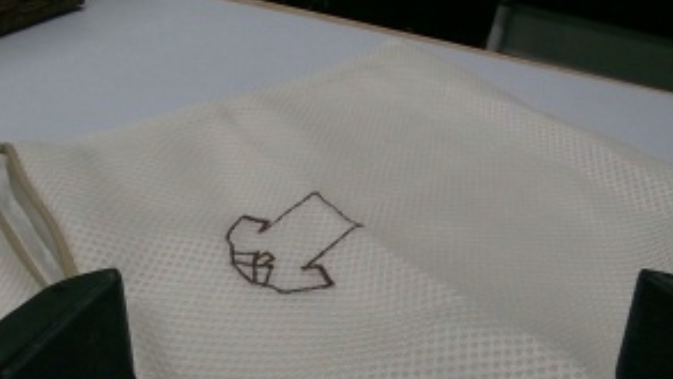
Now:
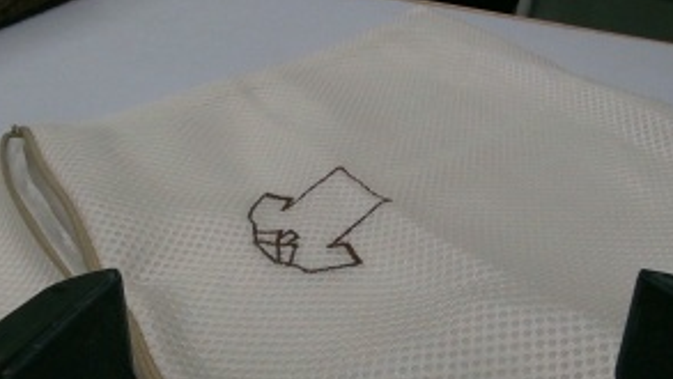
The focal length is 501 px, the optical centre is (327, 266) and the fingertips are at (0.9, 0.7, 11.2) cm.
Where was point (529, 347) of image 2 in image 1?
[487, 368]
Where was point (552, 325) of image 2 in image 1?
[508, 347]
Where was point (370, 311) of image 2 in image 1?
[341, 331]
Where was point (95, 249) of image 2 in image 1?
[76, 266]
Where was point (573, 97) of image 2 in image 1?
[534, 133]
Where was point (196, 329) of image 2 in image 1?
[174, 346]
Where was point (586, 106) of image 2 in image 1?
[546, 142]
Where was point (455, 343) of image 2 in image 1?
[419, 363]
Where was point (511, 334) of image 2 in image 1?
[470, 355]
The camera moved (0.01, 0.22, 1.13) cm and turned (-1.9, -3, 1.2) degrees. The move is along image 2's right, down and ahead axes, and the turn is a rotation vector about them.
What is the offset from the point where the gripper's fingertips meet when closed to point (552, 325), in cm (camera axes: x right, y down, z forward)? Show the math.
In image 1: (508, 347)
Lens distortion: small, but the shift is too small to rely on once the turn is undone
Depth ≈ 16.5 cm
Right of the camera = (x − centre x) × depth / focal length = (552 − 327) × 16.5 / 501 = 7.4 cm
Down from the camera = (y − centre y) × depth / focal length = (325 − 266) × 16.5 / 501 = 1.9 cm
From the fingertips = (right, down, depth) − fingertips = (7.4, 1.9, 16.5) − (0.9, 0.7, 11.2) = (6.5, 1.2, 5.3) cm
Between the fingers? no
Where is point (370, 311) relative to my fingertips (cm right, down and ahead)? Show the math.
In image 1: (341, 331)
Lens distortion: small
Without the rotation = (341, 331) rotated by (1.9, 3, -1.2) degrees = (368, 314)
Shift in y = 314 − 311 = 3 px, too small to triangulate
Depth ≈ 18.8 cm
Right of the camera = (x − centre x) × depth / focal length = (370 − 327) × 18.8 / 501 = 1.6 cm
Down from the camera = (y − centre y) × depth / focal length = (311 − 266) × 18.8 / 501 = 1.7 cm
From the fingertips = (right, down, depth) − fingertips = (1.6, 1.7, 18.8) − (0.9, 0.7, 11.2) = (0.7, 1.0, 7.6) cm
Between the fingers? no
